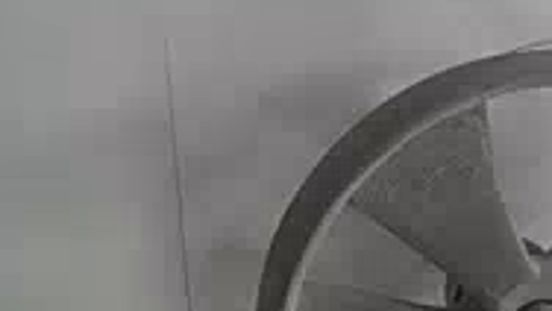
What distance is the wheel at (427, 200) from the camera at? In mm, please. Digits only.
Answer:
319
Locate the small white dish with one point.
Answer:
Not in frame
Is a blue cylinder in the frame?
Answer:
No
